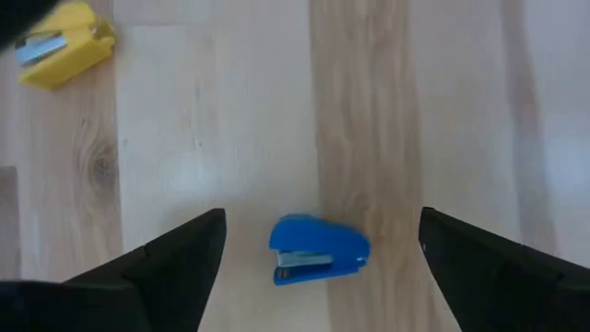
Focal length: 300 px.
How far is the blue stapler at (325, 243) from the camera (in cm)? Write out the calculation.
Actual size ≈ 3.5 cm
Endpoints: (278, 251), (363, 237)
Size in the image = √((363 - 278)² + (251 - 237)²) = 86 px
Depth = focal length · actual size / size in the image = 300 · 3.5 / 86 = 12.2 cm
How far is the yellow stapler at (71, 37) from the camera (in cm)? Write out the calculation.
Actual size ≈ 3.6 cm
Endpoints: (23, 67), (102, 20)
Size in the image = √((102 - 23)² + (67 - 20)²) = 92 px
Depth = focal length · actual size / size in the image = 300 · 3.6 / 92 = 11.7 cm
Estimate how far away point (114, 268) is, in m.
0.06
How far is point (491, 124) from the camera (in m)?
0.14
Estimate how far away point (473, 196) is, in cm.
13.4
